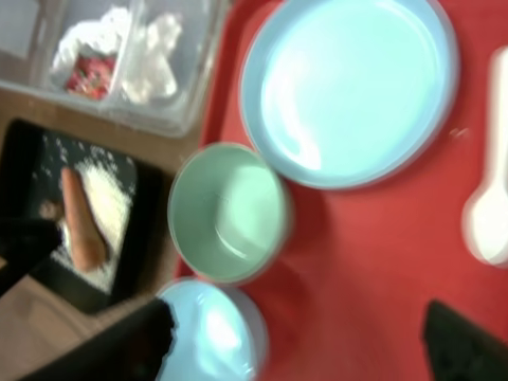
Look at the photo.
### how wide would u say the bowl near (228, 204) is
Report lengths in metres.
0.118 m

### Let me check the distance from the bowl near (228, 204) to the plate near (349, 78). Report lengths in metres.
0.168 m

